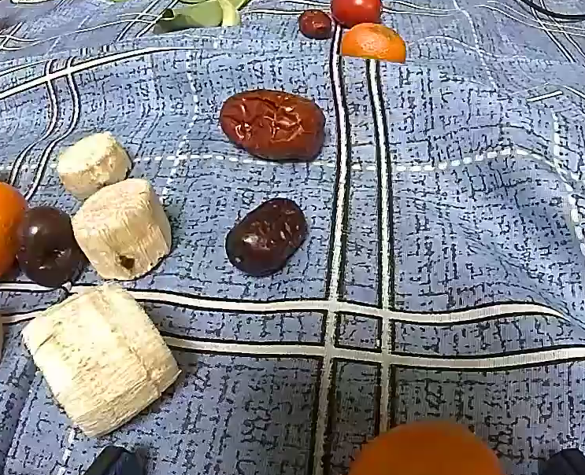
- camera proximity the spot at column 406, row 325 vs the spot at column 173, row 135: the spot at column 406, row 325
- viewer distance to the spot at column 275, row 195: 17.8 cm
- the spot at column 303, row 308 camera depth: 13.8 cm
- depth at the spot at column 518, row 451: 10.2 cm
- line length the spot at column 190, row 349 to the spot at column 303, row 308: 3.5 cm
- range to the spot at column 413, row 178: 17.9 cm
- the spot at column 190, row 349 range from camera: 13.3 cm
